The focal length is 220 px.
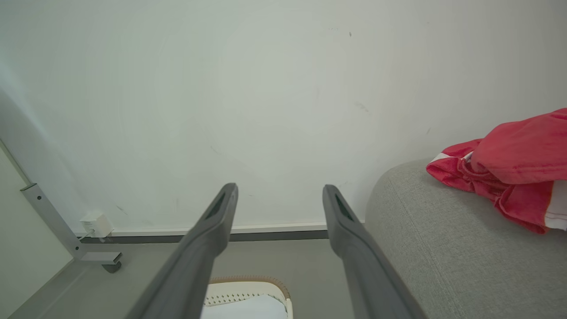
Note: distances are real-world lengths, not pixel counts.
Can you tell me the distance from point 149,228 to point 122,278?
0.653 ft

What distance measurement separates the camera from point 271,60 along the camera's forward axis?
0.517m

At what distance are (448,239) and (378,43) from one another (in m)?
0.427

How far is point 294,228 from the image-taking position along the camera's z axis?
0.756 metres

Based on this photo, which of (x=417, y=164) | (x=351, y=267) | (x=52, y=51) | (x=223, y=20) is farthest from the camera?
(x=52, y=51)

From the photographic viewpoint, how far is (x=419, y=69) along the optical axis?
0.479 metres

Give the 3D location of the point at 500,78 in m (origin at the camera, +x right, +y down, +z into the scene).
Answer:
(0.504, -0.224, 0.459)

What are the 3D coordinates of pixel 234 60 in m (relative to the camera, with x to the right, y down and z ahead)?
(-0.116, -0.288, 0.531)

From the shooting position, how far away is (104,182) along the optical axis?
79.4 centimetres

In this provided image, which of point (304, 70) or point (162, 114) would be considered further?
point (162, 114)

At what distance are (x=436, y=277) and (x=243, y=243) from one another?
675 millimetres

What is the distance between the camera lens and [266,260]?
734 millimetres

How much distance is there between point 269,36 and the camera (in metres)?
0.494

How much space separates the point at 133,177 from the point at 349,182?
74.1 cm

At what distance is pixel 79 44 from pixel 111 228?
703 mm

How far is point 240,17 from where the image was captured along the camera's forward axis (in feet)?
1.586

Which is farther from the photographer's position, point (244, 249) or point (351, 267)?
point (244, 249)

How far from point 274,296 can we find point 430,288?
357 millimetres

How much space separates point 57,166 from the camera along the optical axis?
0.792 meters

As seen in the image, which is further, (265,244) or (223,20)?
(265,244)

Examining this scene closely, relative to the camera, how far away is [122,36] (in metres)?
0.540

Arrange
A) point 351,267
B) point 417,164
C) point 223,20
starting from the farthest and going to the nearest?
point 223,20
point 417,164
point 351,267

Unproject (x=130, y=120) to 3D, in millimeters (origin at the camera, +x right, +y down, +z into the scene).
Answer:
(-459, -173, 652)
